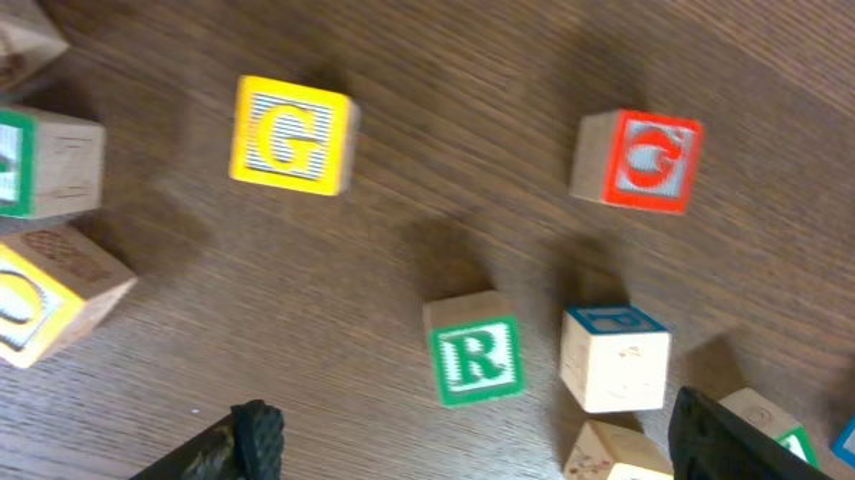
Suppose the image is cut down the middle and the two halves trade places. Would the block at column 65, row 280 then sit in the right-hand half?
yes
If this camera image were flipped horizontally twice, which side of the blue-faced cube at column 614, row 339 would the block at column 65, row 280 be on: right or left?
left
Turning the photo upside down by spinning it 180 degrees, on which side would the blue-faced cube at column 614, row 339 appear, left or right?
left
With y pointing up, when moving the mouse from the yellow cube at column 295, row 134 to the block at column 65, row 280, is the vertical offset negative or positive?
negative
